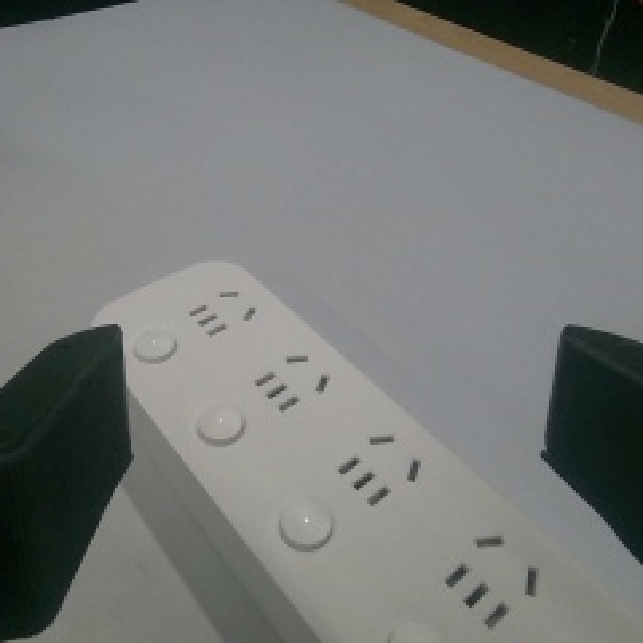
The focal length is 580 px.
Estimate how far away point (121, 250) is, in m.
0.297
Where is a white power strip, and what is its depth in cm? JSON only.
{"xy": [379, 550], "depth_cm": 15.9}
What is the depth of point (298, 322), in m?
0.219
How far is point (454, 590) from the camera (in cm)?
15.1
